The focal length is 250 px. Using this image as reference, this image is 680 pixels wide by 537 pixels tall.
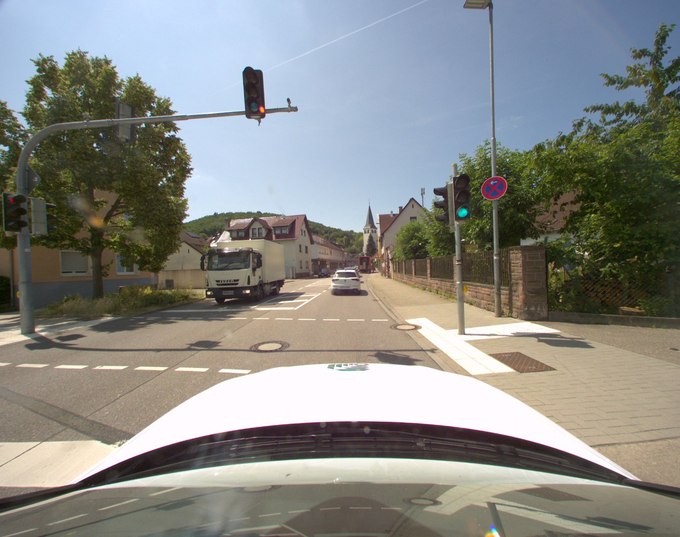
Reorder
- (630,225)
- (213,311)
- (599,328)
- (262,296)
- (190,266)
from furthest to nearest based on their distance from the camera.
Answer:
(190,266)
(262,296)
(213,311)
(630,225)
(599,328)

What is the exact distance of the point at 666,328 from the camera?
502cm

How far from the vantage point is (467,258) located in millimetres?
9262

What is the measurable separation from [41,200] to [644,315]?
54.0 feet

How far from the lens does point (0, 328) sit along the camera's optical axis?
7152 millimetres

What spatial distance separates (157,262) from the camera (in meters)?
13.9

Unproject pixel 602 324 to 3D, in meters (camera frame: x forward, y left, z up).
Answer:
(5.43, -5.49, -1.22)

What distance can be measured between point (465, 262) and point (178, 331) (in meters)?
9.36

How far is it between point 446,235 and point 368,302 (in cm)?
501

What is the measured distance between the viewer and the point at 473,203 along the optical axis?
338 inches

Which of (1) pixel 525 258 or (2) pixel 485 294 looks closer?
(1) pixel 525 258

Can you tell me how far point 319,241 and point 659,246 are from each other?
5896 centimetres

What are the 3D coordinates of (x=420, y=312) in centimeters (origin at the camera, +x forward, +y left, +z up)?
(799, -237, -142)

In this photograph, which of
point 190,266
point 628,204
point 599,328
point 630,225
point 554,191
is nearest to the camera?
point 599,328

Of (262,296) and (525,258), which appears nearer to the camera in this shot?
(525,258)

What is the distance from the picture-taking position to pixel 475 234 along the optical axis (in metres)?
9.27

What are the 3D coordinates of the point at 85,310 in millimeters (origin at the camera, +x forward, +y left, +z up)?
(8928, 9113, -1504)

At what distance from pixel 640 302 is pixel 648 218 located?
6.12 feet

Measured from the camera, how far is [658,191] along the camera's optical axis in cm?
538

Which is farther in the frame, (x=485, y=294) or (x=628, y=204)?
(x=485, y=294)

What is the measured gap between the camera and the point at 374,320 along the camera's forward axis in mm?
7314

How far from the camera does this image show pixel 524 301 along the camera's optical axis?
611 centimetres

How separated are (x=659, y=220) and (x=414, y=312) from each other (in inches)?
233
